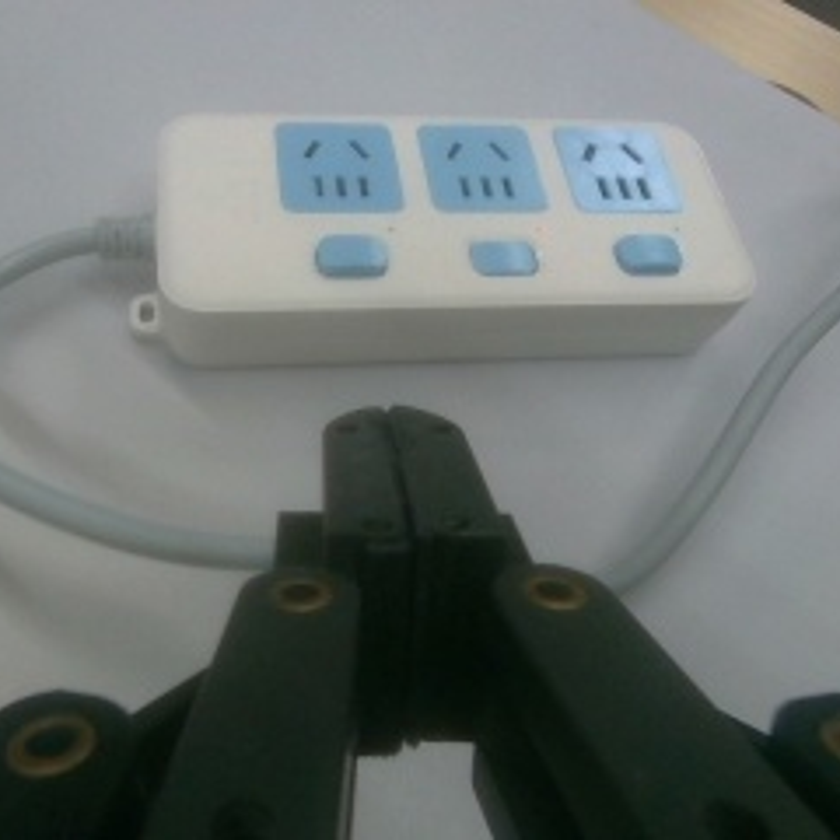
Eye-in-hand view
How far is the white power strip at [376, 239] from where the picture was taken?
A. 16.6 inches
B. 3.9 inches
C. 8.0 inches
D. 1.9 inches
C
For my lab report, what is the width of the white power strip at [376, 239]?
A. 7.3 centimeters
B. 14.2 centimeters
A
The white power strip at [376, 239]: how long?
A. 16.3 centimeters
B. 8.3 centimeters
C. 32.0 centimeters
A
